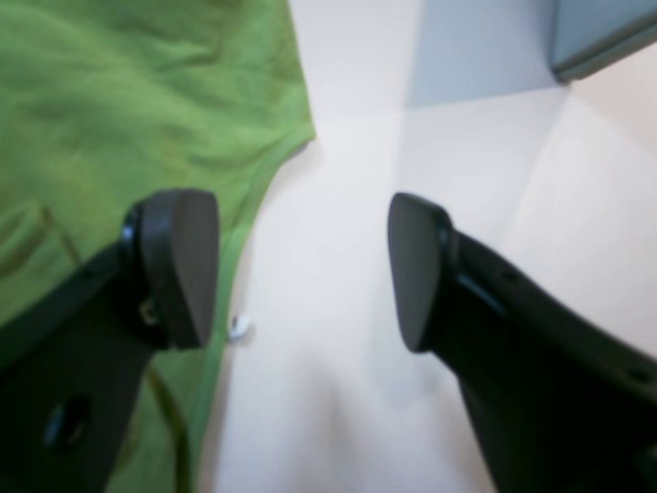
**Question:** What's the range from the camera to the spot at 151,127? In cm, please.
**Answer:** The spot at 151,127 sits about 19.0 cm away.

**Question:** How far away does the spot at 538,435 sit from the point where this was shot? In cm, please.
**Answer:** 6.6 cm.

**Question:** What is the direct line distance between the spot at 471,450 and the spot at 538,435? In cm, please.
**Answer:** Close to 21.4 cm.

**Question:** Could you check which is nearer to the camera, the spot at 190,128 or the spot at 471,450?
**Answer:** Pretty sure it's the spot at 190,128.

